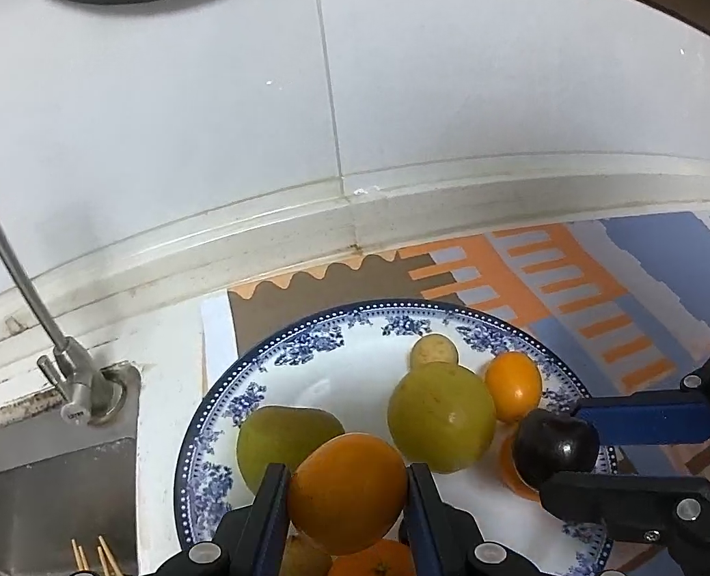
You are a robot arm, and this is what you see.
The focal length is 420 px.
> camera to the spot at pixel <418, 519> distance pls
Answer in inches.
around 3.4 inches
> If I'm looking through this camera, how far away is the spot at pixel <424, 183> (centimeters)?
around 35.0 centimeters
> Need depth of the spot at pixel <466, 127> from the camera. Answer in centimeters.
around 33.2 centimeters
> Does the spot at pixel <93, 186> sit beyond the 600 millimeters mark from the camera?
no
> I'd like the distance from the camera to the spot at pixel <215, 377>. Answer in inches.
around 9.9 inches
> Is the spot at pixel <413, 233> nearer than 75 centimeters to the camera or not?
yes
